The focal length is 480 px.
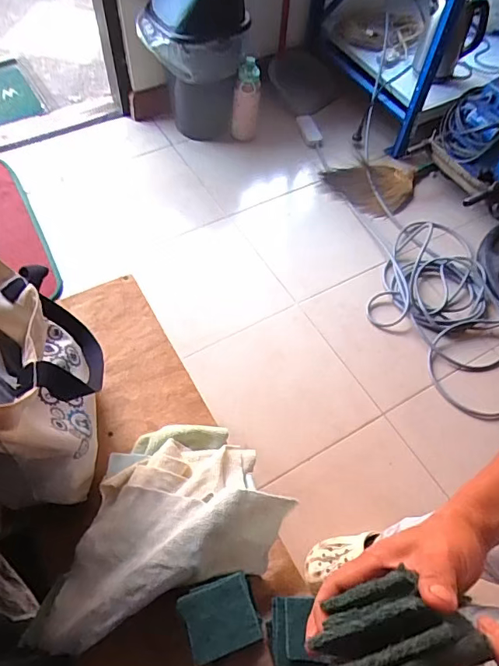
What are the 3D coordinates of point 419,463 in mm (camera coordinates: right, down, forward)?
(419, 322, 1152)

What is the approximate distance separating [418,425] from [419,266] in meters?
0.531

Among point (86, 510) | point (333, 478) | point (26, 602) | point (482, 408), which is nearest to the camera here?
point (26, 602)

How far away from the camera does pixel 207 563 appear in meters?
0.586

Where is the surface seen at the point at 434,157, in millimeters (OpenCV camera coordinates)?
(630, -594, 1652)

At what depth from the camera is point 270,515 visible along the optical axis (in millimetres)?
622

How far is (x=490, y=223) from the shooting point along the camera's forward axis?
1.619 m

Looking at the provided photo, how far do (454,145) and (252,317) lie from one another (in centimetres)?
85.1

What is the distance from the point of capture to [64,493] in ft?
2.078

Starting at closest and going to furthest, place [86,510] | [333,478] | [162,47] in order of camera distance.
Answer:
[86,510] → [333,478] → [162,47]

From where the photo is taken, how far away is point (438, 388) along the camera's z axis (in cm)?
127.9

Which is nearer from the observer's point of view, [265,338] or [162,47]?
[265,338]

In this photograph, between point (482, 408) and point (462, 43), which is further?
point (462, 43)

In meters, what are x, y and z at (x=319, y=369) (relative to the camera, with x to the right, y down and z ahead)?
(0.187, 0.101, 1.273)

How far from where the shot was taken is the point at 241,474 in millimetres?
698

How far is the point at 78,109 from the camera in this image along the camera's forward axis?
188.6 cm

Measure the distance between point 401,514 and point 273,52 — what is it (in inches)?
74.24

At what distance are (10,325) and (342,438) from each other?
83.9 cm

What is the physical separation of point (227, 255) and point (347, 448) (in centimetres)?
76.0

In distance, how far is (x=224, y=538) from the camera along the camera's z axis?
1.949 ft

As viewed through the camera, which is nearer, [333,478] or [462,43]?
[333,478]

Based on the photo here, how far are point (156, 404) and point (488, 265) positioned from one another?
1.196 metres

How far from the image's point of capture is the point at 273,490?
1090 millimetres
